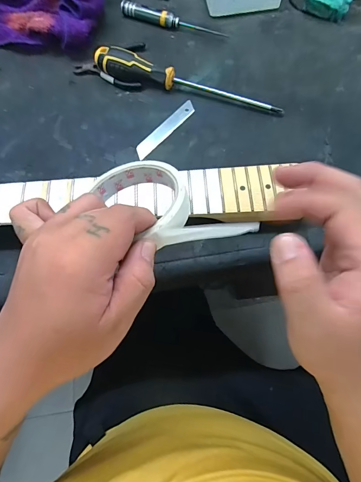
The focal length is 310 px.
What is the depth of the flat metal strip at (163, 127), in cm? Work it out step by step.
Edges: (137, 155), (192, 104)
True size across the line of sight ≈ 9.5 cm
Size in pixels = sqrt((192 - 137)^2 + (155 - 104)^2) = 75 px
Distance = focal length * true size / size in pixels = 310 * 9.5 / 75 = 39.3 cm
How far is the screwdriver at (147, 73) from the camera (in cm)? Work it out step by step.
Edges: (99, 45), (280, 115)
True size across the line of sight ≈ 24.9 cm
Size in pixels = sqrt((280 - 99)^2 + (115 - 45)^2) = 194 px
Distance = focal length * true size / size in pixels = 310 * 24.9 / 194 = 39.8 cm
